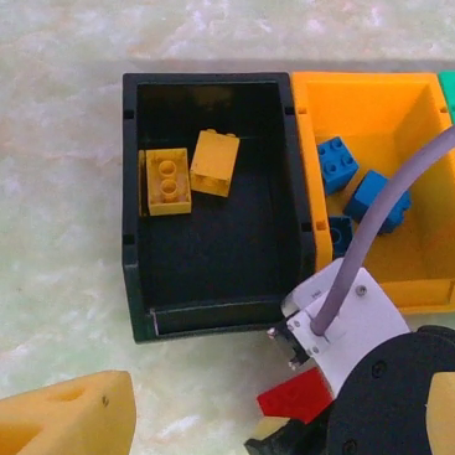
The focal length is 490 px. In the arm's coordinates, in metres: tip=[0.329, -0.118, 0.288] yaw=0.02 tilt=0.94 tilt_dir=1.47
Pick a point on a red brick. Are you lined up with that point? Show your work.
Red brick: pixel (299, 397)
Spot straight below the gripper: (218, 412)
Offset right in the image ≈ 0.054 m
Offset up in the image ≈ 0.010 m
Image right, in the arm's axes = (cos(yaw), sin(yaw)) = (cos(0.02), sin(0.02)) = (1.000, 0.020)
Image up, in the arm's axes = (-sin(yaw), cos(yaw)) = (-0.020, 1.000)
Move = offset right * image right + offset up * image up = 0.054 * (1.000, 0.020) + 0.010 * (-0.020, 1.000) = (0.054, 0.011) m
New position = tip + move = (0.329, -0.118) + (0.054, 0.011) = (0.383, -0.107) m
Distance to move = sqrt(0.054^2 + 0.011^2) = 0.055 m
Lined up (within 0.02 m)? 0.055 >= 0.02, so no
